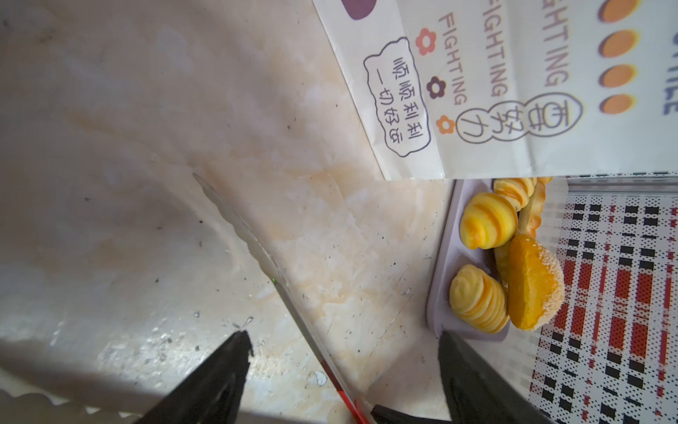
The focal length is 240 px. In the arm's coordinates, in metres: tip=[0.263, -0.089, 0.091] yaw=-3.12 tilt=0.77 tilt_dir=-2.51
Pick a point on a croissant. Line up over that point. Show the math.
Croissant: at (488, 224)
Spot straight below the gripper: (262, 285)
Error right in the image ≈ 0.265 m
Error up in the image ≈ 0.021 m
Image right, in the arm's axes = (cos(yaw), sin(yaw)) = (cos(-3.12), sin(-3.12)) = (-1.000, -0.022)
Image up, in the arm's axes = (-sin(yaw), cos(yaw)) = (0.022, -1.000)
Move = error right · image right + error up · image up = 0.265 · (-1.000, -0.022) + 0.021 · (0.022, -1.000) = (-0.265, -0.027) m
Target = tip + move = (0.263, -0.089) + (-0.265, -0.027) = (-0.002, -0.116) m
Length of the move = √((-0.265)² + (-0.027)²) = 0.266 m
Lined up already (within 0.02 m)? 0.266 ≥ 0.02, so no
